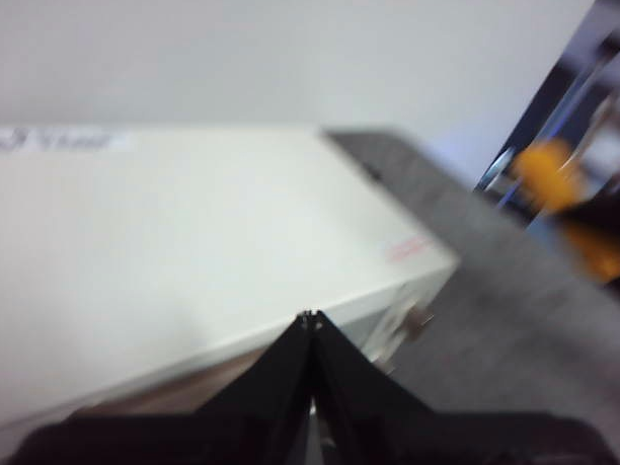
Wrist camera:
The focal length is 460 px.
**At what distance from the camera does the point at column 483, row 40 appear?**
About 110.8 cm.

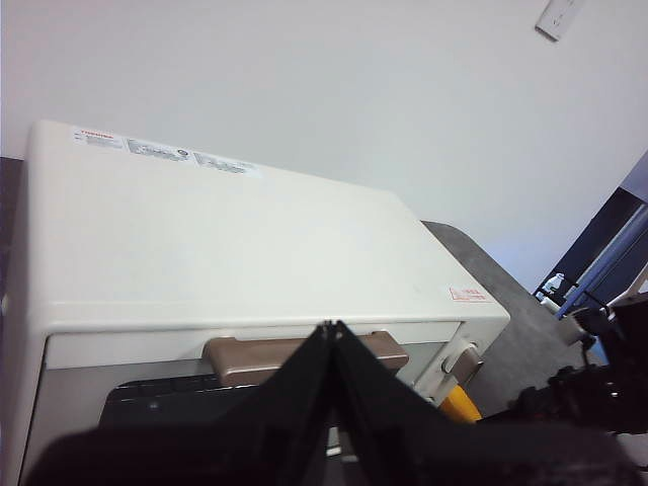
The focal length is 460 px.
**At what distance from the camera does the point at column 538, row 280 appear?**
About 162.3 cm.

